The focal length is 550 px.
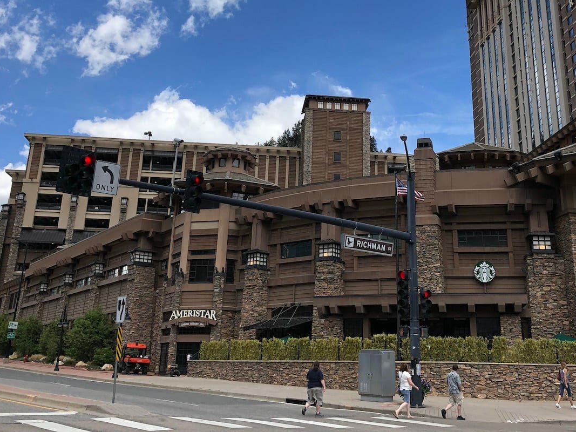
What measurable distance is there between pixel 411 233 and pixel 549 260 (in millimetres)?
15514

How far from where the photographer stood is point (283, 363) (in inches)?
1221

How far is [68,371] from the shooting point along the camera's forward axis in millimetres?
44570

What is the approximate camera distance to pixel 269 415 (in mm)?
17003

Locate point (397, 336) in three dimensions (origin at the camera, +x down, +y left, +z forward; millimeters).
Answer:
(5958, -5411, 26815)

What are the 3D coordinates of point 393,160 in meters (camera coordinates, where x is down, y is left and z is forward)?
(-8.04, -15.31, 78.60)

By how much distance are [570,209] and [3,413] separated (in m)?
29.6

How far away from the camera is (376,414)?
18.8 metres

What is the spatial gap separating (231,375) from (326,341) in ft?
25.9

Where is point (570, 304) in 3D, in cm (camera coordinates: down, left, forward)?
(511, -1625, 3019)

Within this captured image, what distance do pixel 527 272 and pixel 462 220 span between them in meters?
5.18

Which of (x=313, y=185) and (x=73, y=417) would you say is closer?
(x=73, y=417)

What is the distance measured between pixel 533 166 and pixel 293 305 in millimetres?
18160

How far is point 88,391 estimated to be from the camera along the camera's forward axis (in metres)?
24.9

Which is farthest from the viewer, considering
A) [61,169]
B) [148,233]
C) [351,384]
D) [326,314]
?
[148,233]

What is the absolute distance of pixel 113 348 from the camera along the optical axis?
48.5 meters

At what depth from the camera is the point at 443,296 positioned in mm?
31687

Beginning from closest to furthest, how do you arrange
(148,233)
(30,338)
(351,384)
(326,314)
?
(351,384)
(326,314)
(148,233)
(30,338)

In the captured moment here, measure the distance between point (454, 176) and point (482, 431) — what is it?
2246 centimetres

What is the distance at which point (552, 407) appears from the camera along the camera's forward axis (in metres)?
20.8

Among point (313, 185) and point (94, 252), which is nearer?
point (313, 185)

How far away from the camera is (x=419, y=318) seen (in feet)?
65.9
